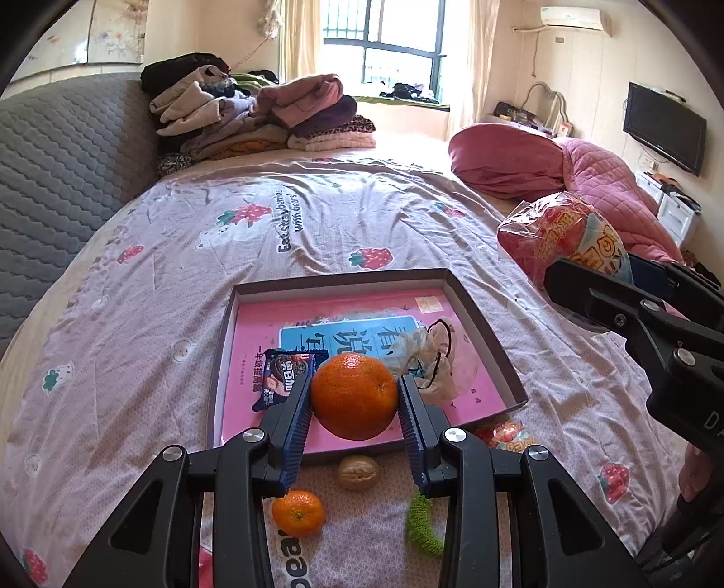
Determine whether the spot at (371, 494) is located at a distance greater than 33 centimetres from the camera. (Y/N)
N
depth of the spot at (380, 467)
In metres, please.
About 0.215 metres.
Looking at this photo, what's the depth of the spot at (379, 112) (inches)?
It's 87.3 inches away.
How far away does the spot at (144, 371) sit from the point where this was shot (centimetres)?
25.5 centimetres.
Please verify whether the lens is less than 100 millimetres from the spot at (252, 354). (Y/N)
N
